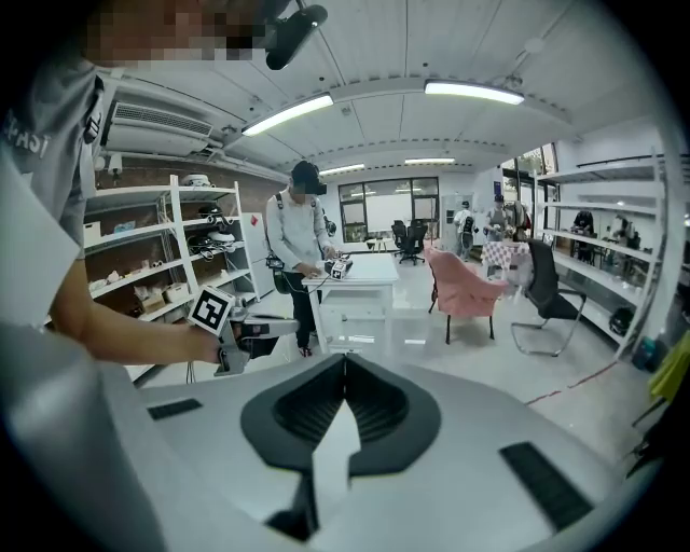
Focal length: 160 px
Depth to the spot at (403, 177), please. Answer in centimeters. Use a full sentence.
The spot at (403, 177) lies at roughly 401.6 cm from the camera.
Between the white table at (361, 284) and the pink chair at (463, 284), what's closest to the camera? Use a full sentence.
Comparing the white table at (361, 284) and the pink chair at (463, 284), the smaller distance from the camera belongs to the white table.
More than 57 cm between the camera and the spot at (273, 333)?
No
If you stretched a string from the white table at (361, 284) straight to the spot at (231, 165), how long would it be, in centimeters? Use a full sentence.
The real-world distance between the white table at (361, 284) and the spot at (231, 165) is approximately 302.1 cm.
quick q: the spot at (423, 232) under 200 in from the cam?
Yes
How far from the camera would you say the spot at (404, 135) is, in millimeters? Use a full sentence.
The spot at (404, 135) appears at a camera distance of 2419 mm.
